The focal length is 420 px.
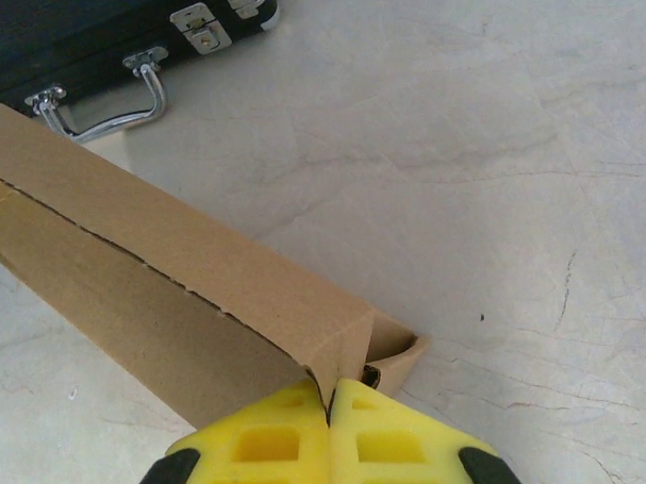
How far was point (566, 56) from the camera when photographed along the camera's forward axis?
9.72 inches

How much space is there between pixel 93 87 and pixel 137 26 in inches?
3.20

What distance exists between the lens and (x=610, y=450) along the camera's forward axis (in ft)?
0.654

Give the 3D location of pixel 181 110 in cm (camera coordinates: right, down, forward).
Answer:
(-11.0, -10.2, 32.3)

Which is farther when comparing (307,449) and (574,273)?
(574,273)

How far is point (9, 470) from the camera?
0.298 metres

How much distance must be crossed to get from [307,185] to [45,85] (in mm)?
224

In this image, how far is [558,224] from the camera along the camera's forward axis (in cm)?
22.8

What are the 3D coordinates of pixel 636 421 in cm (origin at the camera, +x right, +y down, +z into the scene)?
(15.1, 8.7, 19.9)

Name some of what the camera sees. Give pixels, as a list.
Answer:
- box [178, 278]

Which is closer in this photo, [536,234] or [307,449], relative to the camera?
[307,449]

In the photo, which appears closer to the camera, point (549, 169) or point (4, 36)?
point (549, 169)

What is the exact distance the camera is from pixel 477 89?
0.848 ft

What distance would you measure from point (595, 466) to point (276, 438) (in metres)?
0.205

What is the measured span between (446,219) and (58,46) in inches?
11.36

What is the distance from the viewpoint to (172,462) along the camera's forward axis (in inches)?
2.40

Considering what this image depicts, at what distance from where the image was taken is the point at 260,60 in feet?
1.023

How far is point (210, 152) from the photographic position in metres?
0.306
